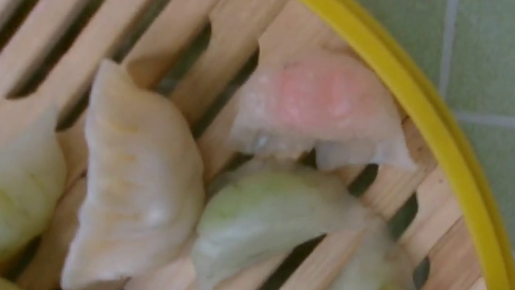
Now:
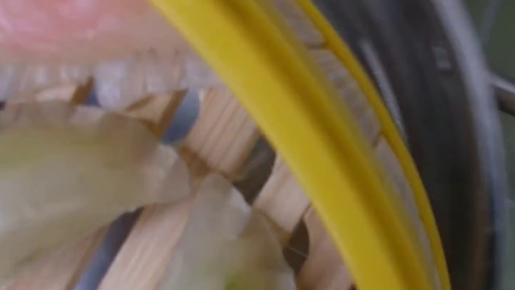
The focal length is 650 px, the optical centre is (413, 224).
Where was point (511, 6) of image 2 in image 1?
out of view
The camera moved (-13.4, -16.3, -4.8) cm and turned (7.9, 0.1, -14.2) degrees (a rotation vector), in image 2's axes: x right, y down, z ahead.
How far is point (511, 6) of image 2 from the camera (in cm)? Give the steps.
Same point in image 1: out of view, so can't triangulate
Estimated depth ~ 25.8 cm
